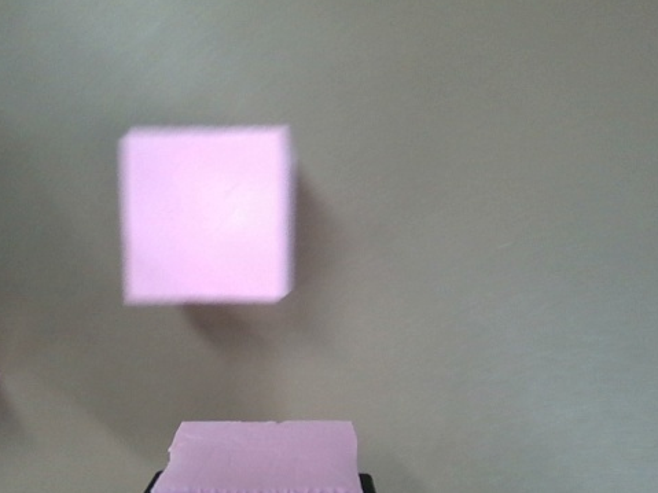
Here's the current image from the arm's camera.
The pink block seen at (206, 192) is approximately 6.3 centimetres in width.
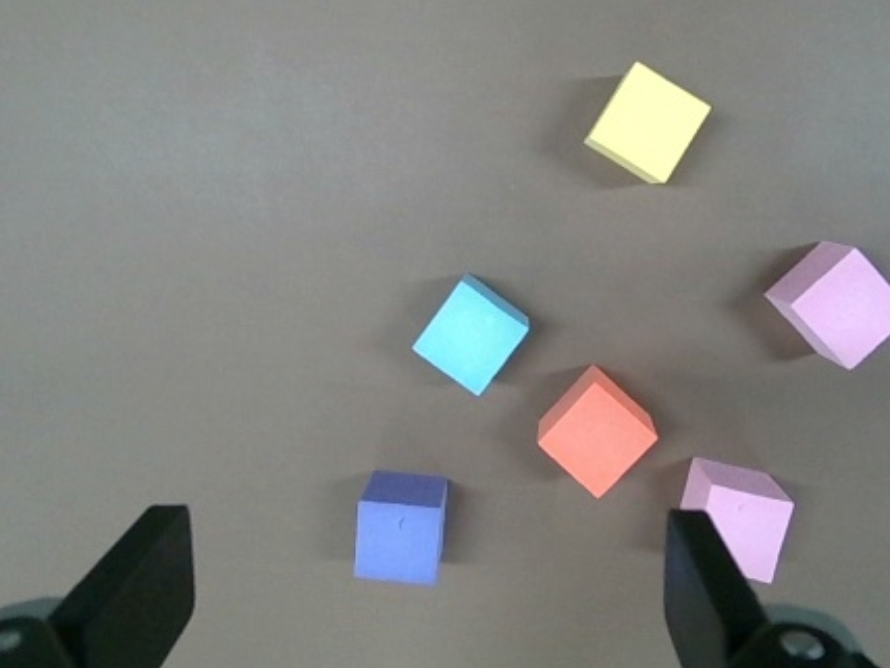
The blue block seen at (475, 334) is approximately 5.7 centimetres in width.
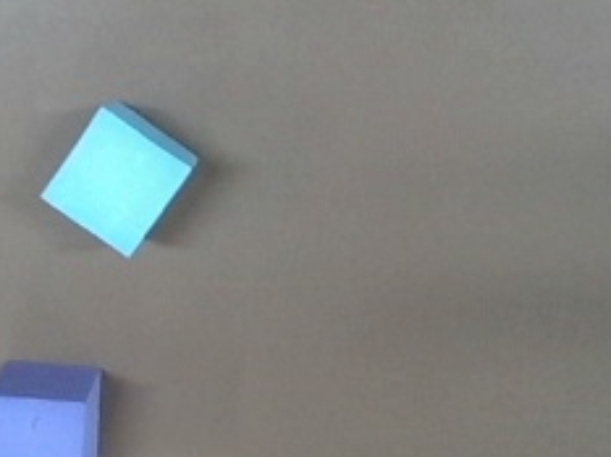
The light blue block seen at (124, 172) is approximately 5.8 centimetres in width.
